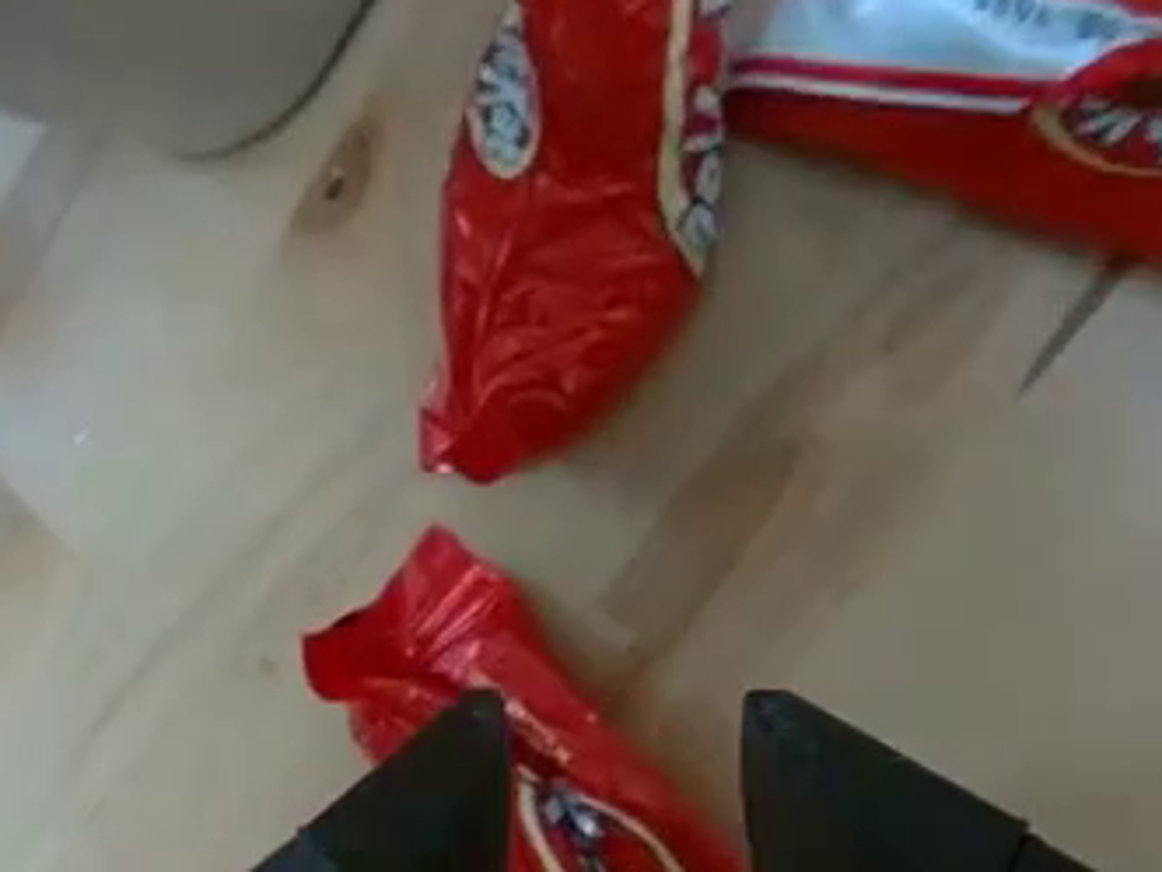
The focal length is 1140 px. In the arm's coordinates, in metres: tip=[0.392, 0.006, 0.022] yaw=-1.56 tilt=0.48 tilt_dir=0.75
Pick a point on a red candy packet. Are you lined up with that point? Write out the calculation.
Red candy packet: at (586, 863)
Spot straight below the gripper: (687, 697)
Error right in the image ≈ -0.009 m
Error up in the image ≈ -0.017 m
Image right, in the arm's axes = (cos(yaw), sin(yaw)) = (cos(-1.56), sin(-1.56)) = (0.011, -1.000)
Image up, in the arm's axes = (-sin(yaw), cos(yaw)) = (1.000, 0.011)
Move = error right * image right + error up * image up = -0.009 * (0.011, -1.000) + (-0.017) * (1.000, 0.011) = (-0.017, 0.009) m
New position = tip + move = (0.392, 0.006) + (-0.017, 0.009) = (0.375, 0.015) m
Length of the move = sqrt((-0.017)^2 + 0.009^2) = 0.019 m
Lined up (within 0.02 m)? 0.019 < 0.02, so yes
